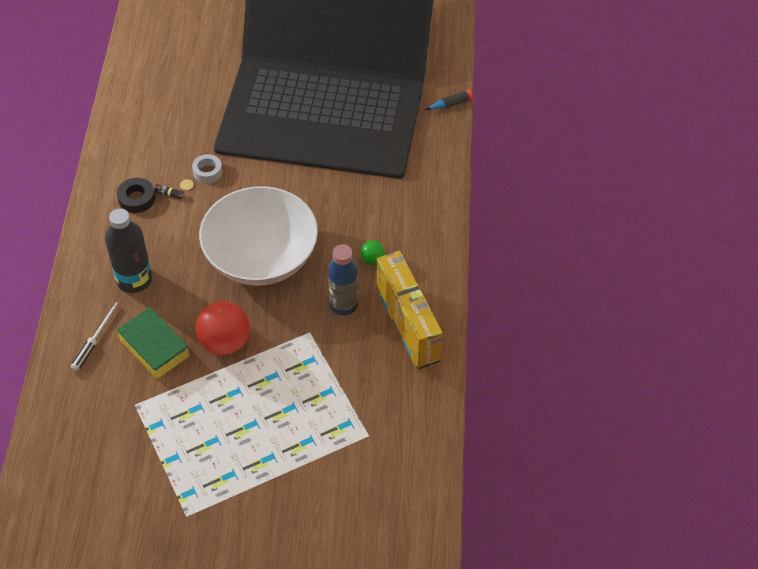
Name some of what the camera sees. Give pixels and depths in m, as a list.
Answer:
- sponge [153,342]: 2.078 m

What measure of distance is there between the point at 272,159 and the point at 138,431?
22.29 inches

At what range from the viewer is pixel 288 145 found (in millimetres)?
2341

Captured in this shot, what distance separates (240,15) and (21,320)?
0.929m

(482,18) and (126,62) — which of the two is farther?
(482,18)

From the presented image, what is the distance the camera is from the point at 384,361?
209.7 centimetres

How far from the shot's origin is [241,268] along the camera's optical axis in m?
2.195

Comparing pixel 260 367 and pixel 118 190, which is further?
pixel 118 190

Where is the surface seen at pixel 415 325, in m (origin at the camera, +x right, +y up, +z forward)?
(0.056, -0.062, 2.032)

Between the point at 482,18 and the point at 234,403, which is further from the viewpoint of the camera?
the point at 482,18

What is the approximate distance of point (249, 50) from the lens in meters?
2.457

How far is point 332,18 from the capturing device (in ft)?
7.929

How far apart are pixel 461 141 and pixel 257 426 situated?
666 mm

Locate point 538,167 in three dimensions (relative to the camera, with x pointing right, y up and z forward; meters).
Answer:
(0.394, 0.289, 3.289)

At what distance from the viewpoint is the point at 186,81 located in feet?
8.029

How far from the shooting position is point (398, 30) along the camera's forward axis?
7.899 ft

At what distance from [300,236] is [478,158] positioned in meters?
1.179

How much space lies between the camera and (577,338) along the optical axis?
117.94 inches
